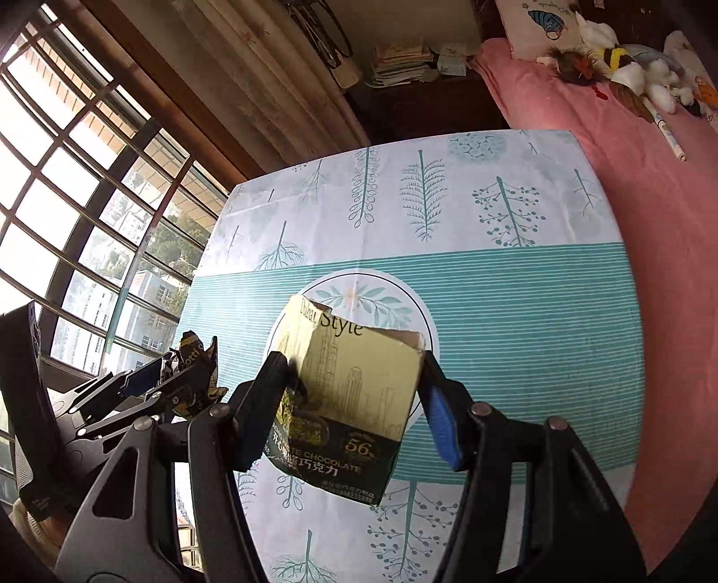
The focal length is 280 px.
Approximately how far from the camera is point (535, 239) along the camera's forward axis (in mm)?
243

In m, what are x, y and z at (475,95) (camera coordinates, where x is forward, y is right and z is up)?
(0.744, 0.443, 0.662)

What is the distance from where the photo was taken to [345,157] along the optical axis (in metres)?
0.428

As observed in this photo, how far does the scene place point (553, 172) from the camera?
0.858ft

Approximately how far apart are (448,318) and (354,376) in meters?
0.177

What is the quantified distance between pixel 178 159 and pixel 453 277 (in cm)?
83.4

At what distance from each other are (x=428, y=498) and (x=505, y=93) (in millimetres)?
1001

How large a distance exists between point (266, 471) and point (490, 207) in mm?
395

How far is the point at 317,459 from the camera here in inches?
3.98

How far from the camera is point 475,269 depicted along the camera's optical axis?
0.852ft

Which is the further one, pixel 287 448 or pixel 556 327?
pixel 556 327

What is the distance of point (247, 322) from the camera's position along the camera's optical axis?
0.354 m

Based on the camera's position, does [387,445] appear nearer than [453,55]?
Yes

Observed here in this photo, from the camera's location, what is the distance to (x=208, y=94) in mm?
614

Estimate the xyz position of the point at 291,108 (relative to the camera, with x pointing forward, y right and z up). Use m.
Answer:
(0.776, -0.201, 0.578)

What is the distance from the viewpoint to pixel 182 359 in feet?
0.550

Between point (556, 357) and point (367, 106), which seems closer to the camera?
point (556, 357)

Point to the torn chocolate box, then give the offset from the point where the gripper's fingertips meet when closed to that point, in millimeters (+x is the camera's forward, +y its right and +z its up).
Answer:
(350, 395), offset (-30, -1, -7)
